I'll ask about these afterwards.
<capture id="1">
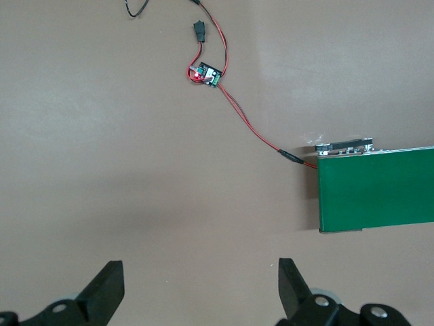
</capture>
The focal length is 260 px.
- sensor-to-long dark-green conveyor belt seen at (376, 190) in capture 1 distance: 0.504m
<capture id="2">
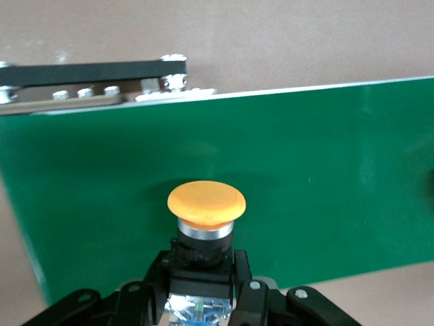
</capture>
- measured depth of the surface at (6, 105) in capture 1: 0.560m
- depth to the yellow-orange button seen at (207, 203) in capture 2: 0.134m
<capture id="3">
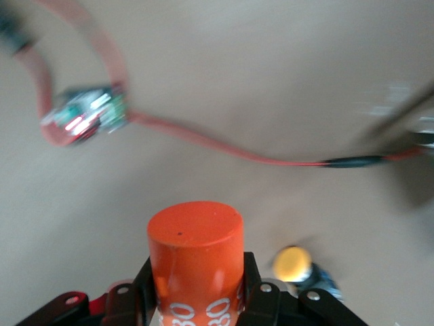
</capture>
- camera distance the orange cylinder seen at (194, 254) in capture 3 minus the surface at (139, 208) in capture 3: -0.158m
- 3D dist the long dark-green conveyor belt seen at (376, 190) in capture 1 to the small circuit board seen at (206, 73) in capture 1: 0.405m
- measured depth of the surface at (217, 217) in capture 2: 0.130m
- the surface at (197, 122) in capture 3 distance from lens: 0.237m
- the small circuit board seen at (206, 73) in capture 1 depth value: 0.532m
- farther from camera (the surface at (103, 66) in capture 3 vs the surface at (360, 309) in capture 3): the surface at (360, 309) in capture 3
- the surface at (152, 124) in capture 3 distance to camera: 0.235m
